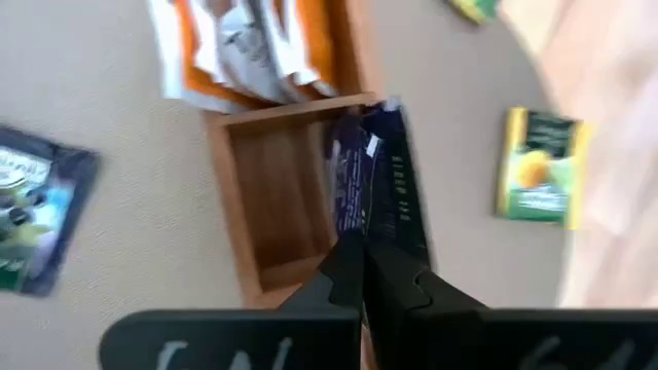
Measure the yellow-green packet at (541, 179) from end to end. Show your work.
True span ≈ 7.3 cm
Endpoints: (536, 219), (551, 114)
Span in pixels = √((551 - 536)² + (219 - 114)²) = 106 px
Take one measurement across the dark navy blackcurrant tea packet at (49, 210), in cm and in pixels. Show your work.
True span ≈ 7.3 cm
Endpoints: (49, 142), (49, 293)
Span in pixels = 293 - 142 = 151 px
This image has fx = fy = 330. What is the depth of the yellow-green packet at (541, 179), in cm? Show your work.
Distance = focal length × true span / span in pixels = 330 × 7.3 / 106 = 22.7 cm
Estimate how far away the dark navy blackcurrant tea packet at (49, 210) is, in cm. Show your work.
Distance = focal length × true span / span in pixels = 330 × 7.3 / 151 = 16.0 cm
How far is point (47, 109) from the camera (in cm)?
15.8
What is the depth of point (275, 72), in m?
0.112
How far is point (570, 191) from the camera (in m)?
0.230
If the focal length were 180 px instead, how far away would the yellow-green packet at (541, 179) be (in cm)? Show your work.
Distance = focal length × true span / span in pixels = 180 × 7.3 / 106 = 12.4 cm
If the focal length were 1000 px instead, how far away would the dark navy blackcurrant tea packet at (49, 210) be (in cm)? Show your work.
Distance = focal length × true span / span in pixels = 1000 × 7.3 / 151 = 48.3 cm
